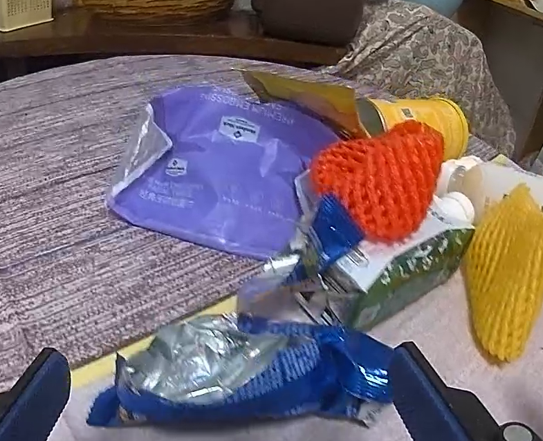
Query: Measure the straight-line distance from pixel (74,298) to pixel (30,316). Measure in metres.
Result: approximately 0.027 m
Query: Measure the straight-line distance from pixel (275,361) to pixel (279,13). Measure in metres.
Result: approximately 0.750 m
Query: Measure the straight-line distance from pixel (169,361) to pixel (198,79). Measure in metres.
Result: approximately 0.433 m
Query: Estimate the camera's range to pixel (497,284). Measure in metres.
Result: approximately 0.230 m
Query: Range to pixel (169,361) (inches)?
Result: approximately 5.9 in
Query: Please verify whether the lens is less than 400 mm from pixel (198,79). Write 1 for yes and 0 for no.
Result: 0
